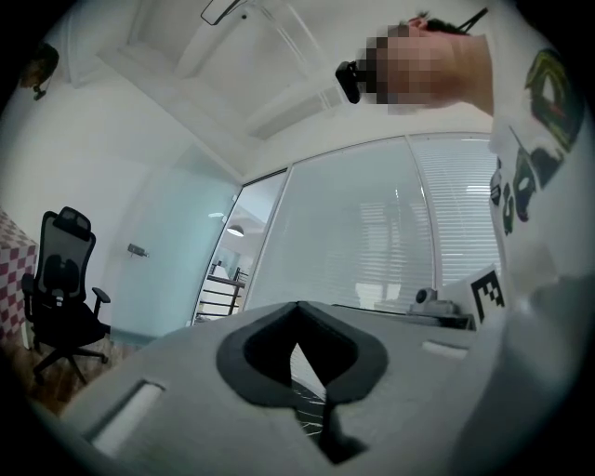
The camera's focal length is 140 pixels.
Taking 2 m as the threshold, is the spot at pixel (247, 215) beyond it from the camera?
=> Yes
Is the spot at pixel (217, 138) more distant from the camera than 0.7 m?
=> Yes
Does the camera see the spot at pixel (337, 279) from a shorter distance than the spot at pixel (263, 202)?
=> Yes
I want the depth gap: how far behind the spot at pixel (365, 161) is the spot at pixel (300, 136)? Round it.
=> 0.8 m
